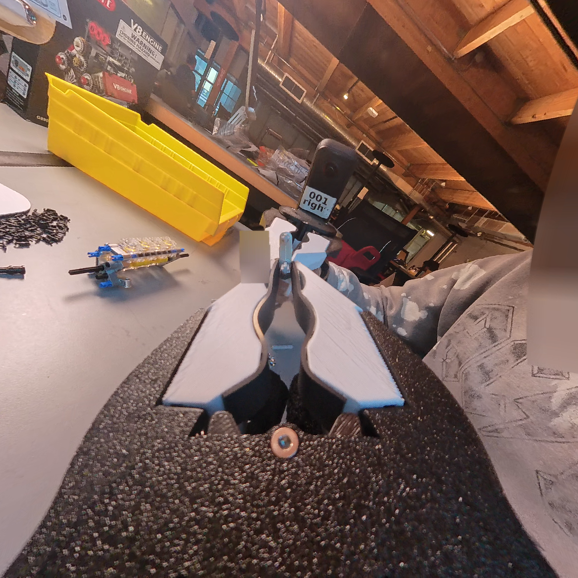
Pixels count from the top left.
The z-distance from the camera to the spot at pixel (157, 517) is 4.2 centimetres.
The picture puts the spot at pixel (38, 483) at a depth of 11.9 centimetres.
The spot at pixel (67, 511) sits 4.5 centimetres from the camera.
The spot at pixel (122, 376) lies at roughly 18.1 centimetres from the camera.
